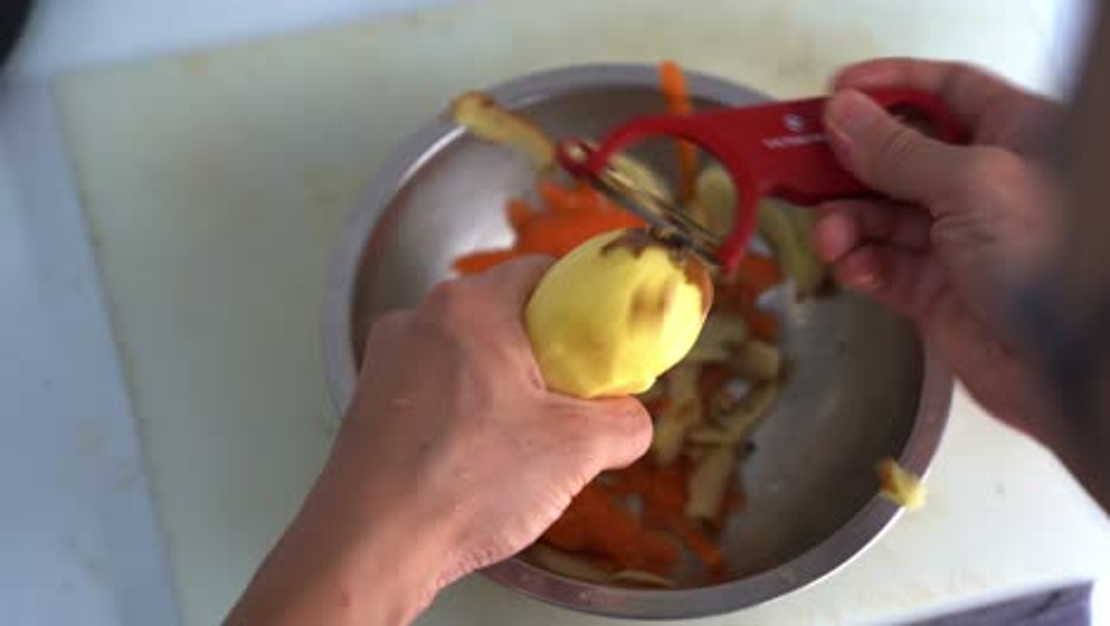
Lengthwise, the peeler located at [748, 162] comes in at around one hundred fifty-two millimetres.
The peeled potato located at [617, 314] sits six hundred twenty-four millimetres from the camera.
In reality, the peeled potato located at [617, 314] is sixty-five millimetres wide.
